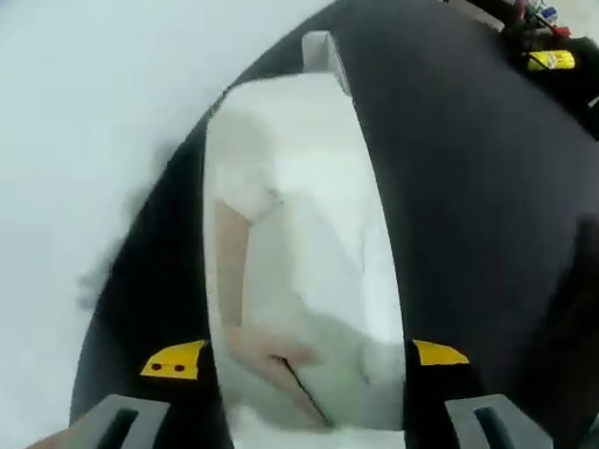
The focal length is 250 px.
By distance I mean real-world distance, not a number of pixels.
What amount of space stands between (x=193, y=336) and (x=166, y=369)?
69mm

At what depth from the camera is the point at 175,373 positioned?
0.07 metres

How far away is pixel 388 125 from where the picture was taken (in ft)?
0.56

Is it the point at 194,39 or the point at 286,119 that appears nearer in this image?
the point at 286,119

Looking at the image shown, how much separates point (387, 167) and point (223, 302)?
136mm

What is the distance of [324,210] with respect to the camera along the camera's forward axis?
0.293 ft

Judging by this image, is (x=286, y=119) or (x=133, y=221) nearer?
(x=286, y=119)

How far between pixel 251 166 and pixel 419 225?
0.11 meters

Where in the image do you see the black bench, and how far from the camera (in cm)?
(485, 190), 14.8 cm

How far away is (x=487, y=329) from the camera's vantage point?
0.400 feet

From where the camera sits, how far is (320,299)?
79 mm

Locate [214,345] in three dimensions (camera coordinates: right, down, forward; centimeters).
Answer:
(-3.1, 4.3, 7.7)

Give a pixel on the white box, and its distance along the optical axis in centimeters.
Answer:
(304, 246), 8.5 centimeters

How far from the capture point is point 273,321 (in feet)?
0.25

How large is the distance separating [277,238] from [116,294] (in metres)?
0.16

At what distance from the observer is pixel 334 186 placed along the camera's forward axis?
9.3 centimetres

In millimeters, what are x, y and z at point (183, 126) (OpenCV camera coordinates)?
(-104, -89, 193)

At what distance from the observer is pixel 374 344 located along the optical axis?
0.242 ft

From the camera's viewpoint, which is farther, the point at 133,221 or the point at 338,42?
the point at 338,42
